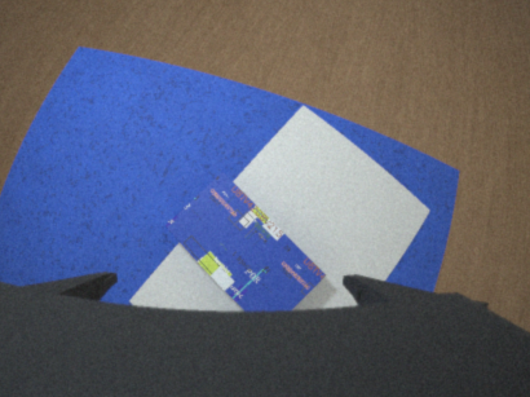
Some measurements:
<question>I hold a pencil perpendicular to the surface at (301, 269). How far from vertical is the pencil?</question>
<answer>0 deg.</answer>
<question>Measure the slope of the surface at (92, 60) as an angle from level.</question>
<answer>0 deg.</answer>
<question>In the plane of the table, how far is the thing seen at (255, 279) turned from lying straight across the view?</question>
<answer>45 deg.</answer>
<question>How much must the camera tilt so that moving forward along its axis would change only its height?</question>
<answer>11 deg.</answer>
